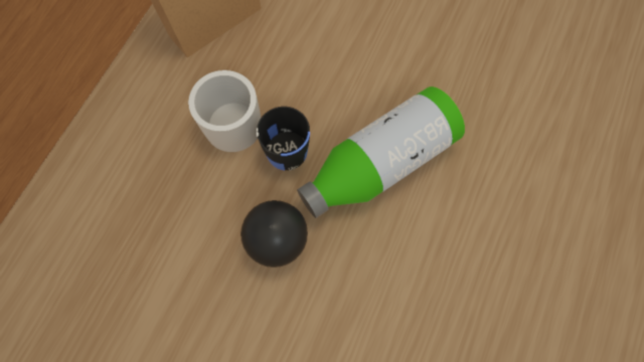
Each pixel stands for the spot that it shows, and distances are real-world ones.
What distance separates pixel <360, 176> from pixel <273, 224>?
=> 8.2 cm.
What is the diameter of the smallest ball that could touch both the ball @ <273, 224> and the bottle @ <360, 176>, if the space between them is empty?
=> 0.9 cm.
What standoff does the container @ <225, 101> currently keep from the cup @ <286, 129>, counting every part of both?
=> 0.8 cm.
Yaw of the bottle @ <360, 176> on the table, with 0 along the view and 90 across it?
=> 54 degrees.
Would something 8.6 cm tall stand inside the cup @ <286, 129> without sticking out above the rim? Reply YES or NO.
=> NO.
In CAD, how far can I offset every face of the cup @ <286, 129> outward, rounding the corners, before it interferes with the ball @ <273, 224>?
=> 3.6 cm.
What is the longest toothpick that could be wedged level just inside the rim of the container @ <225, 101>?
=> 4.9 cm.
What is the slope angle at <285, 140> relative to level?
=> 0 degrees.
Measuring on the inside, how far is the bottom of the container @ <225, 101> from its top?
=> 5.1 cm.
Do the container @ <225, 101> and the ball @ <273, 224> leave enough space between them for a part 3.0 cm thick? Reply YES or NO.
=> YES.
